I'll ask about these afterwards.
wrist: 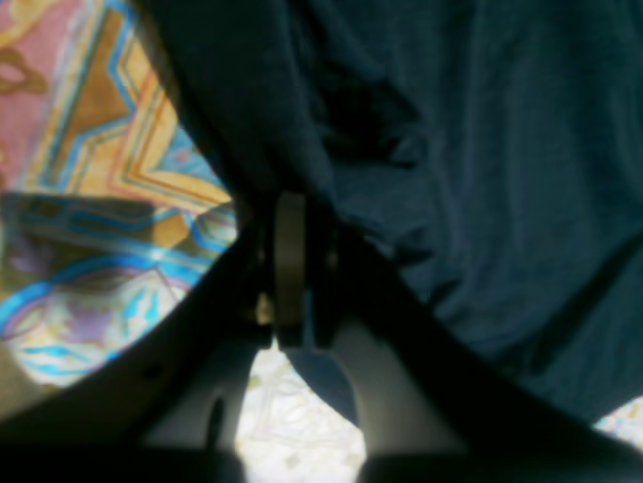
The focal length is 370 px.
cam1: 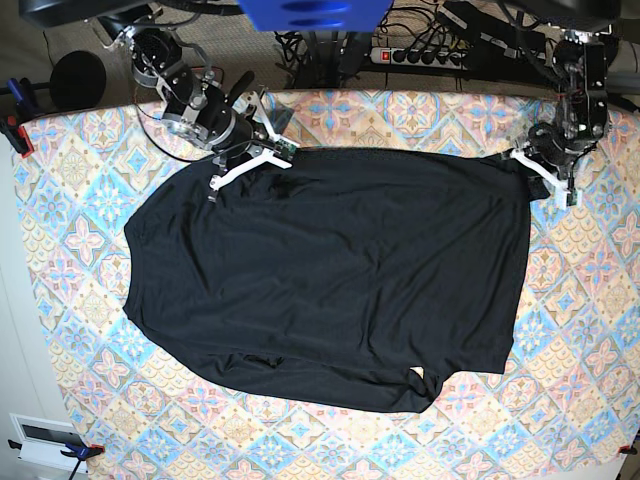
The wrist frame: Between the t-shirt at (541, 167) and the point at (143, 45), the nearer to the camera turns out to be the point at (143, 45).
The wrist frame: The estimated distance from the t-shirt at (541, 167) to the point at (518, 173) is 0.016 meters.
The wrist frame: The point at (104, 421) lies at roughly 0.047 meters from the camera.
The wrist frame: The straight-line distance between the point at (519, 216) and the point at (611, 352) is 0.130 meters.
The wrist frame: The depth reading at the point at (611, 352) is 0.237 meters.
